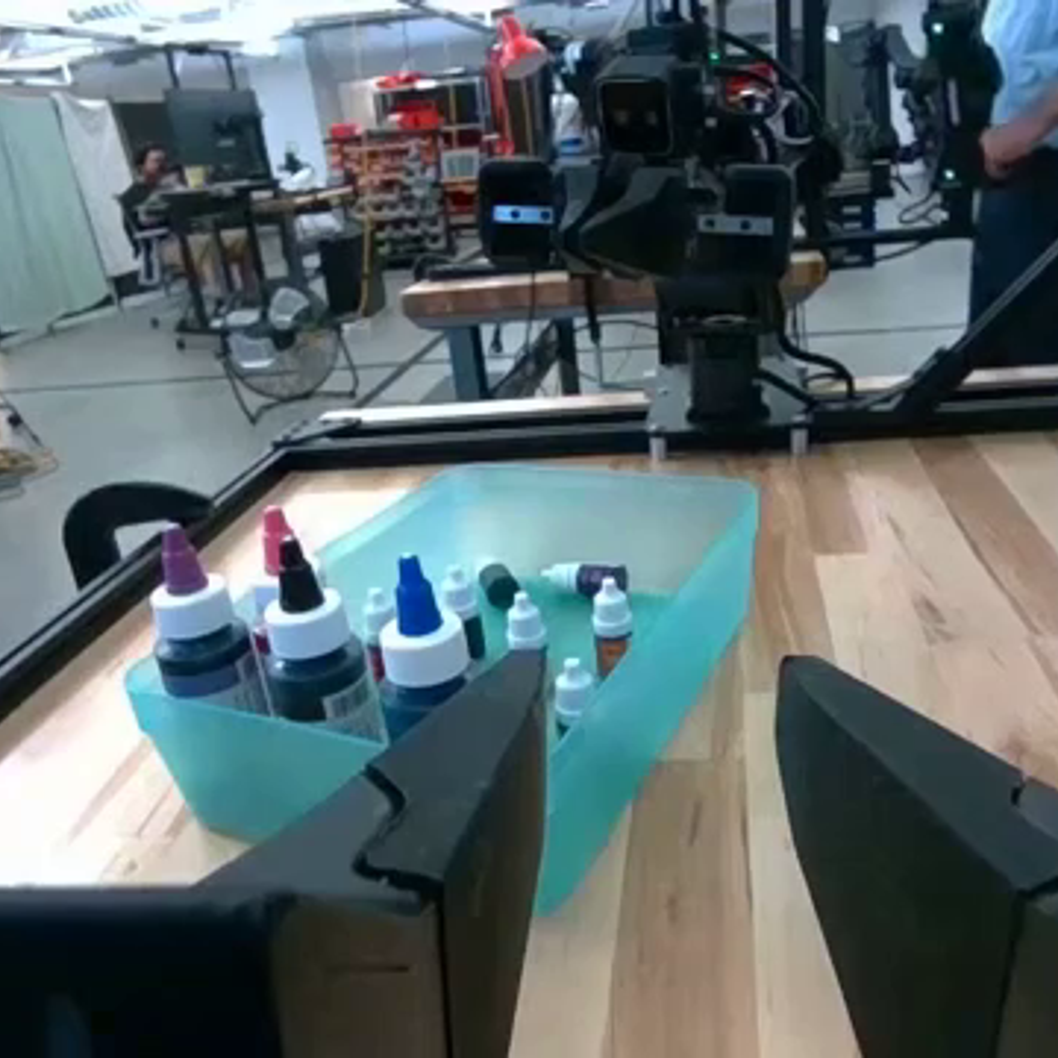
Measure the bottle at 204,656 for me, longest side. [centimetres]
6.8 centimetres
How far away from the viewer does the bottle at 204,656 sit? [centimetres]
35.0 centimetres
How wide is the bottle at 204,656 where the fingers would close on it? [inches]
1.1 inches
